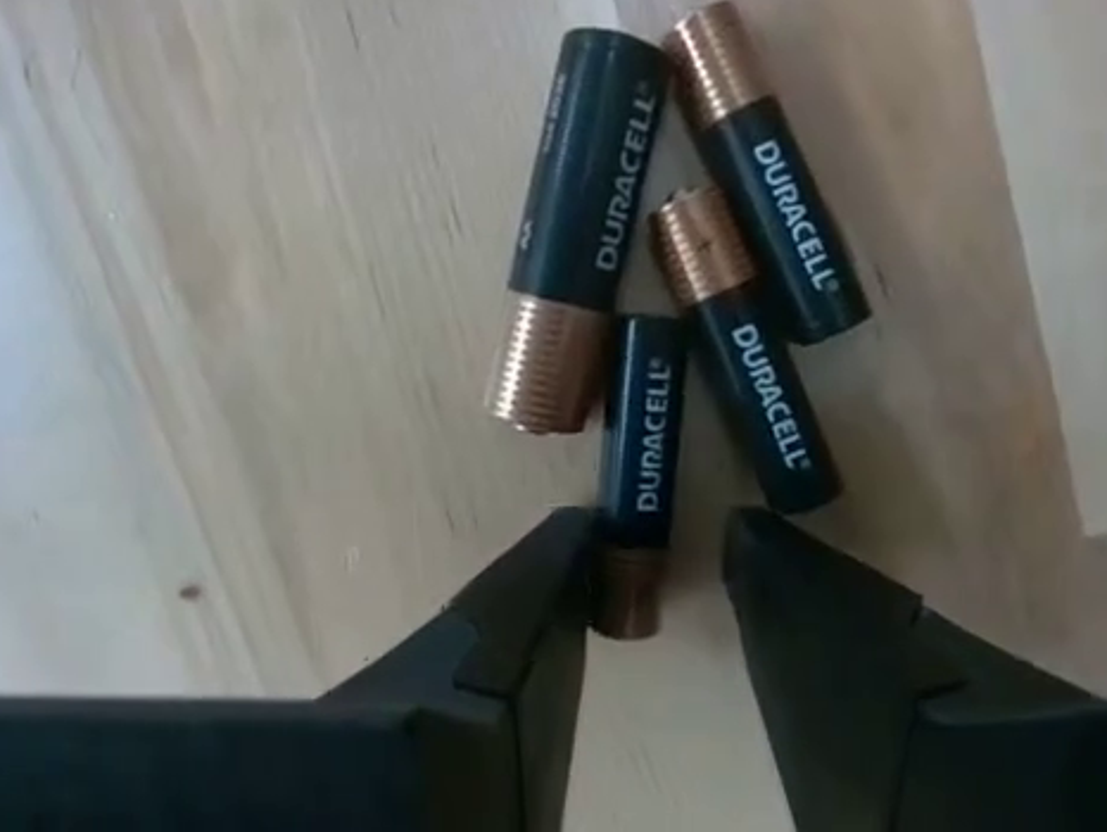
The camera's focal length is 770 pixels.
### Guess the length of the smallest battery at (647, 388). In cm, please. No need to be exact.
4

